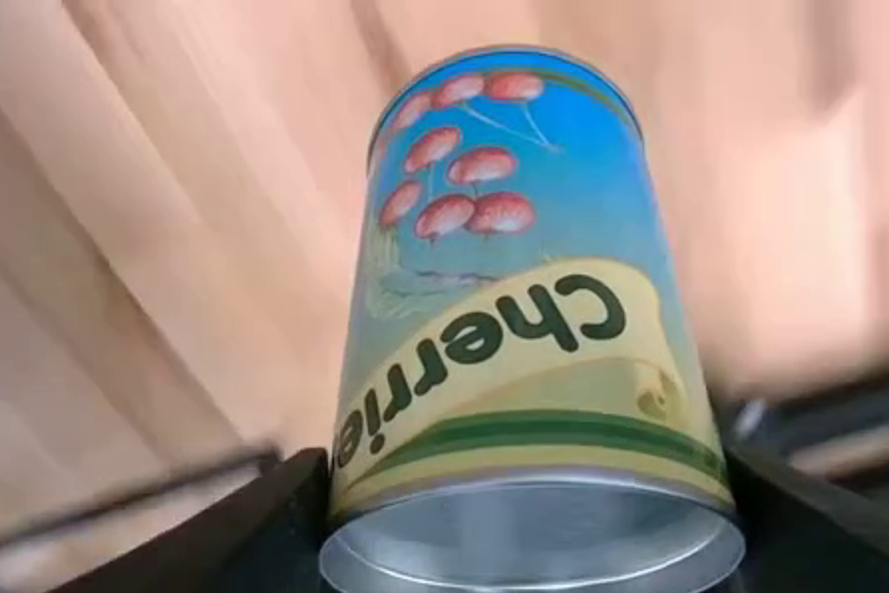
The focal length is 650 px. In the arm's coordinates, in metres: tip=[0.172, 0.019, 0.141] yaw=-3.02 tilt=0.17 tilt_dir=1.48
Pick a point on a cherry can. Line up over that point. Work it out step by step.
Cherry can: at (524, 379)
Where the gripper would land: (516, 203)
Error right in the image ≈ -0.002 m
Error up in the image ≈ 0.023 m, ignoring height (the point only appears below the landing spot because of the viewpoint)
Image right, in the arm's axes = (cos(yaw), sin(yaw)) = (cos(-3.02), sin(-3.02)) = (-0.993, -0.121)
Image up, in the arm's axes = (-sin(yaw), cos(yaw)) = (0.121, -0.993)
Move = error right × image right + error up × image up = -0.002 × (-0.993, -0.121) + 0.023 × (0.121, -0.993) = (0.005, -0.023) m
Target = tip + move = (0.172, 0.019) + (0.005, -0.023) = (0.177, -0.004) m
Length of the move = √(0.005² + (-0.023)²) = 0.024 m
Lined up to begin with (within 0.02 m)? 0.024 ≥ 0.02, so no
